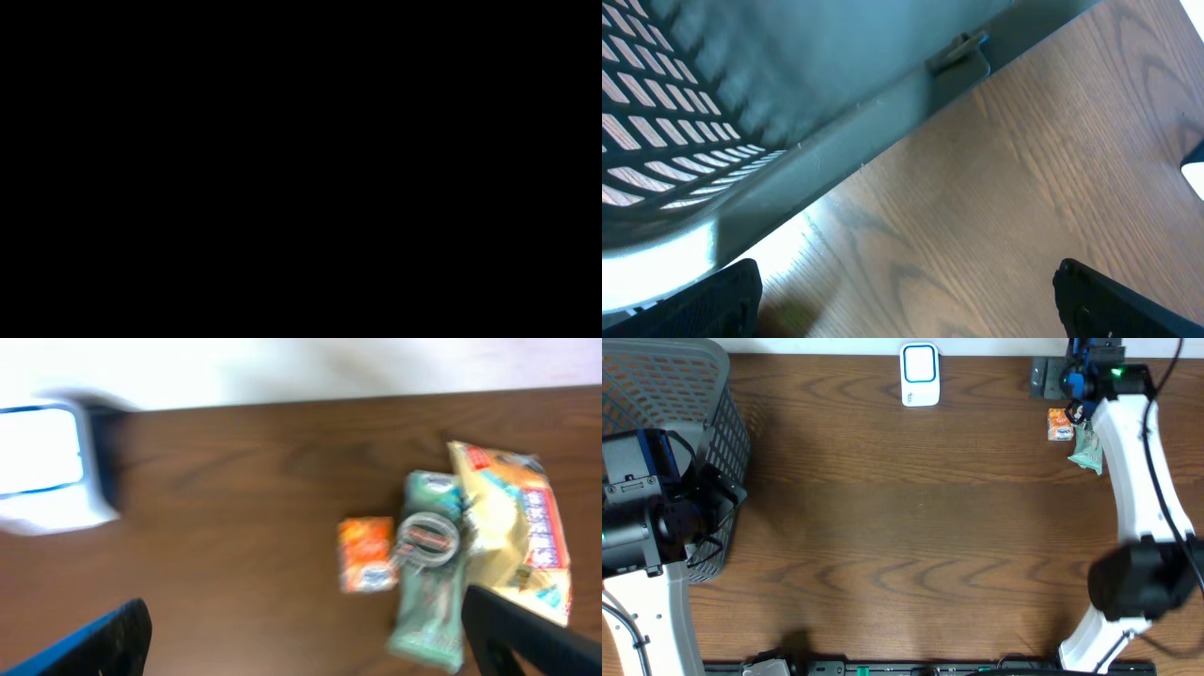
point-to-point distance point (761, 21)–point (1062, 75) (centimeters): 37.9
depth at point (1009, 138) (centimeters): 40.6
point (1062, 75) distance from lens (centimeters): 41.5
